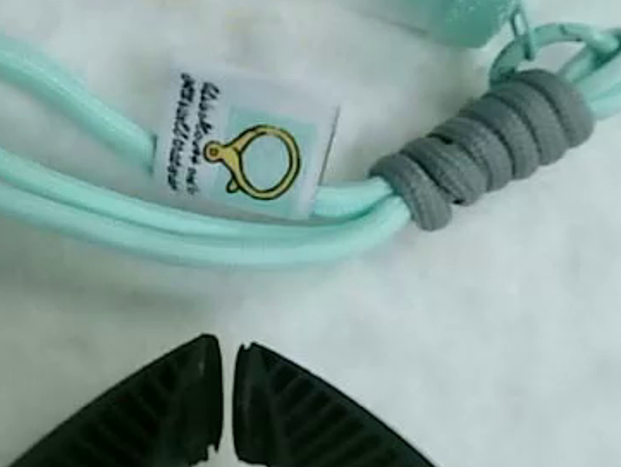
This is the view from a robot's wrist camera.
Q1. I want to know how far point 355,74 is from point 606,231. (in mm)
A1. About 59 millimeters, straight-line.

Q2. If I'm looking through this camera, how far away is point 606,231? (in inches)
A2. The camera is 6.3 inches from point 606,231.

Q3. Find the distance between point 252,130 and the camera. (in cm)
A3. I'd say 14.3 centimeters.

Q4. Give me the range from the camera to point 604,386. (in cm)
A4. Its depth is about 15.4 centimeters.

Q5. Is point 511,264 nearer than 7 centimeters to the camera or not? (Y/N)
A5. N

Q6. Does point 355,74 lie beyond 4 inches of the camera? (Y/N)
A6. Y

